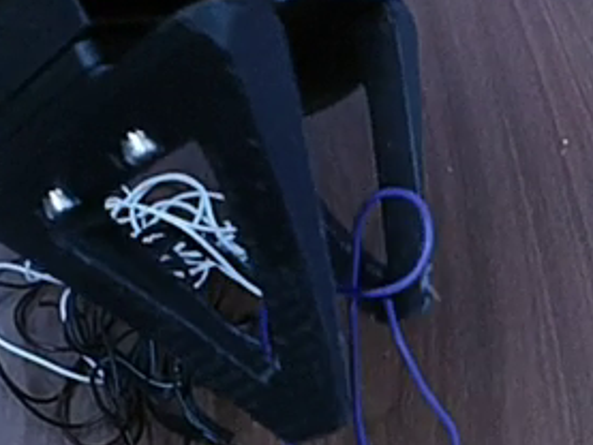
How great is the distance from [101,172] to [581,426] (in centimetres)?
30.4

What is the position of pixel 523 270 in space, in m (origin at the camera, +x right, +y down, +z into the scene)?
(0.121, 0.025, 0.375)

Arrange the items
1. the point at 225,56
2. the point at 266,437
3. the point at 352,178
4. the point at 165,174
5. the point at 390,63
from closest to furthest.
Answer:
the point at 225,56, the point at 390,63, the point at 266,437, the point at 165,174, the point at 352,178

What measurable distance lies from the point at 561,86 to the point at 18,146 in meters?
0.405

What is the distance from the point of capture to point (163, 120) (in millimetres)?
111

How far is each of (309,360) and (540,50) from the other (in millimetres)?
398

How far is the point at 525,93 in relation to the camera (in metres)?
0.438

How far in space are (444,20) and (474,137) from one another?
0.092 metres

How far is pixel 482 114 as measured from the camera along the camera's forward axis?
0.420 m

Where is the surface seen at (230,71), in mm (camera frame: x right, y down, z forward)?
(-9, -22, 103)

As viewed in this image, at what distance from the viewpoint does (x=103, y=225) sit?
5.27 inches

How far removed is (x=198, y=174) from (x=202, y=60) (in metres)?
0.246

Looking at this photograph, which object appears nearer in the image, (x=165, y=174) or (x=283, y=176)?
(x=283, y=176)

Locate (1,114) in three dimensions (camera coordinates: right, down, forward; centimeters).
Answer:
(-5.2, -2.0, 12.1)

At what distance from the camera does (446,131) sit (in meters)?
0.406

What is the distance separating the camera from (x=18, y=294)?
1.004ft

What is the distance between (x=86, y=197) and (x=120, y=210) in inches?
8.21

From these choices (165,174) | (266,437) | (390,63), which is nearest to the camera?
(390,63)

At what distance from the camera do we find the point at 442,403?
0.330 metres

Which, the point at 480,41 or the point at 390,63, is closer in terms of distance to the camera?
the point at 390,63

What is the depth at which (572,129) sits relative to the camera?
43.4 cm

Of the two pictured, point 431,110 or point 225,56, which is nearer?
point 225,56

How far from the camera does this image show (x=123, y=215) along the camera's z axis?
0.332 meters
